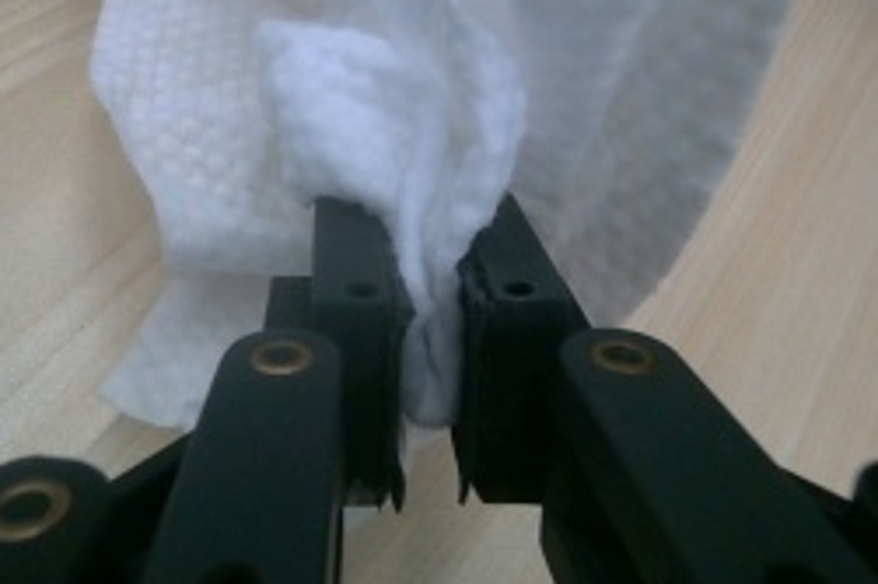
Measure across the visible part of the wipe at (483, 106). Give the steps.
True size ≈ 9.1 cm
Edges: (94, 91), (744, 117)
Apparent size = √((744 - 94)² + (117 - 91)²) = 651 px
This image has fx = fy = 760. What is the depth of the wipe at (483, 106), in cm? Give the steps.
Distance = focal length × true size / apparent size = 760 × 9.1 / 651 = 10.6 cm
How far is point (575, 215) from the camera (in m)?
0.10
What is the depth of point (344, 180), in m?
0.09
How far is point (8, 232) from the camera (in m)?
0.13
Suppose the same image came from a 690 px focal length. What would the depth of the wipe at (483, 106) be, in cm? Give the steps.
Distance = focal length × true size / apparent size = 690 × 9.1 / 651 = 9.6 cm
